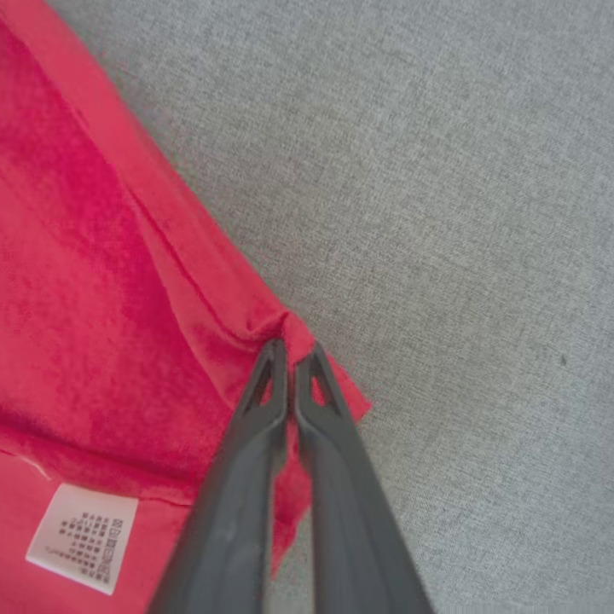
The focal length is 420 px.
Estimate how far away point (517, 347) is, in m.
0.15
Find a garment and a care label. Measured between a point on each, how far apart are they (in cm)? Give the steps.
Garment: pixel (20, 312), depth ≈ 13.3 cm
Care label: pixel (81, 535), depth ≈ 11.8 cm
Gap across the image ≈ 6.9 cm
Depth gap = 13.3 − 11.8 = 1.5 cm
Distance = √(gap across the image² + depth gap²) = √(6.9² + 1.5²) = 7.1 cm
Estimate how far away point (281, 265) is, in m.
0.14
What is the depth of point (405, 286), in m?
0.15
